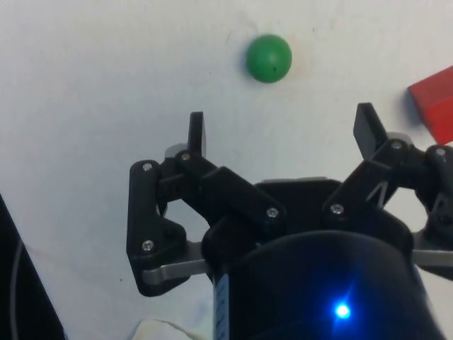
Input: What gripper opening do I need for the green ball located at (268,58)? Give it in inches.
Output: About 1.7 inches across.
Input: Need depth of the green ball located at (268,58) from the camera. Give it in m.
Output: Looks like 0.390 meters.
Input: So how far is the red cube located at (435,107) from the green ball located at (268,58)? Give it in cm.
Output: Around 16.0 centimeters, point to point.
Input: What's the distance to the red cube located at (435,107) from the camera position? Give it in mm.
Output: Its depth is about 399 millimeters.
